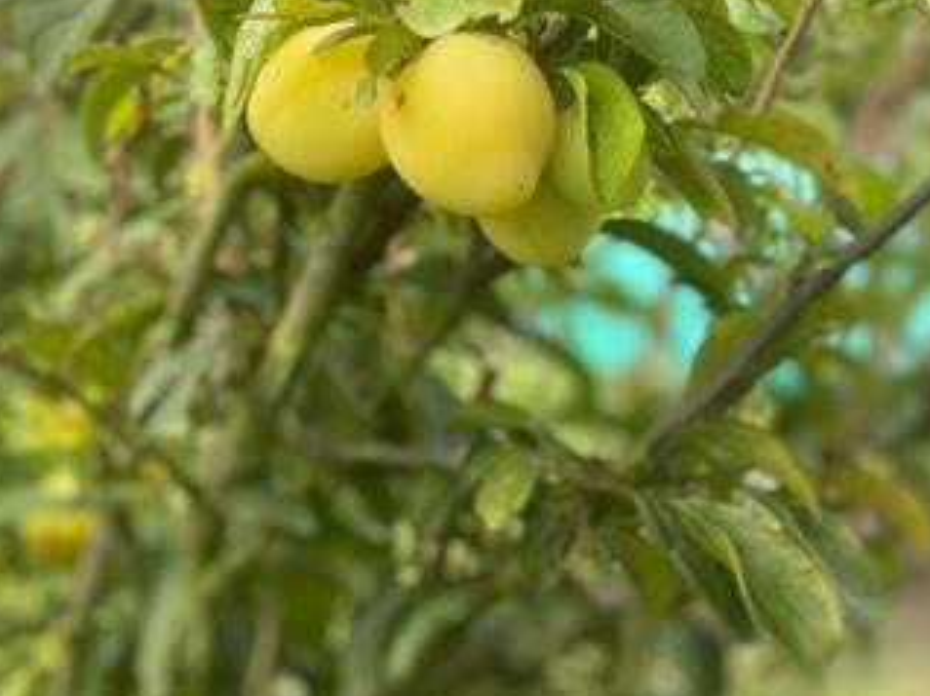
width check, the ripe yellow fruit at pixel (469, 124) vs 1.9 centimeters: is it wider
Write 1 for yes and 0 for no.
1
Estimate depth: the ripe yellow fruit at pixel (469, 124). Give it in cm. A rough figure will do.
63 centimeters
